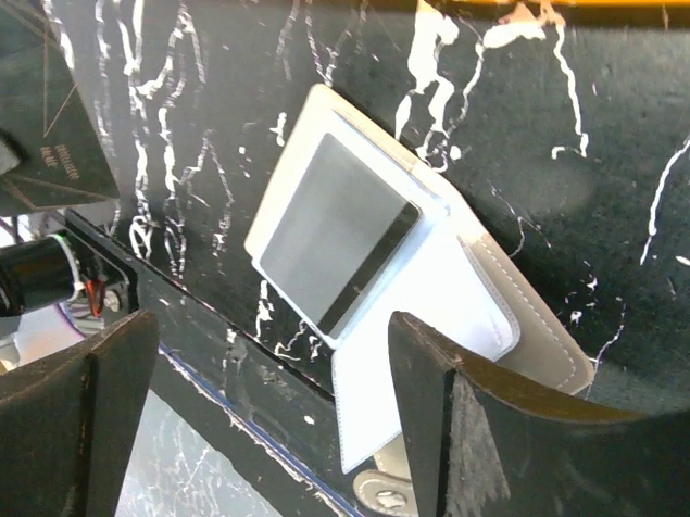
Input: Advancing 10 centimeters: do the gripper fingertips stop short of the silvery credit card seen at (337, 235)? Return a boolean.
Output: False
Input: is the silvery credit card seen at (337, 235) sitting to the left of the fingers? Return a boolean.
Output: False
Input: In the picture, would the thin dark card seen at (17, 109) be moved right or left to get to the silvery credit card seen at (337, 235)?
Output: right
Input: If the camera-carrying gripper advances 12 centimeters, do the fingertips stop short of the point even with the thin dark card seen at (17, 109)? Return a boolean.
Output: False
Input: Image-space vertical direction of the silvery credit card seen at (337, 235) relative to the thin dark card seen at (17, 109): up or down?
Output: down
